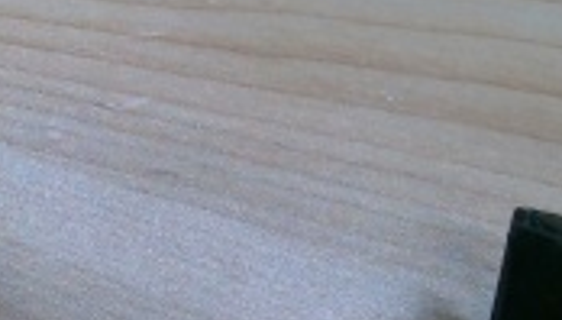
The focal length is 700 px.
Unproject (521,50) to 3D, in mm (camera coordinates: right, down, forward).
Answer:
(42, -19, 138)

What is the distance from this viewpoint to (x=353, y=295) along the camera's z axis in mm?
107

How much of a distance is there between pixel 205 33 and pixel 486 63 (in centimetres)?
5.0

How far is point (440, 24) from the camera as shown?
13.9 cm

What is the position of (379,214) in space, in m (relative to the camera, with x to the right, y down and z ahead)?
(0.015, 0.009, 0.115)

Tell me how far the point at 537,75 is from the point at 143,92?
6.9cm

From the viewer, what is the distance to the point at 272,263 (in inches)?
4.24

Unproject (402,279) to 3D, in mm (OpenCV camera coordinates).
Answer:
(18, 18, 110)

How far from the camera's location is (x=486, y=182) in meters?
0.122

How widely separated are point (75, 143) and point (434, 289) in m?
0.060

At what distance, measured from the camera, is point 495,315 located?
0.098 metres

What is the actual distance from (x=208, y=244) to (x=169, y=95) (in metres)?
0.028

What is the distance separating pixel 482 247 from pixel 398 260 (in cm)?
1.4

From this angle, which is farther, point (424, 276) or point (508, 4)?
point (508, 4)

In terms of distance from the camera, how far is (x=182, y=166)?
0.373ft

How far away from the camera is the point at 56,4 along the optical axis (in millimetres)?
127

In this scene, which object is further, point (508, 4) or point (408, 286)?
point (508, 4)

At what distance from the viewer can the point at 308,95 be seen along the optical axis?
0.411ft

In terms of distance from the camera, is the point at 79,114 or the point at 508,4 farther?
the point at 508,4

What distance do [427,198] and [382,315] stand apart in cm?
2.2

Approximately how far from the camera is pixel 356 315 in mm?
106
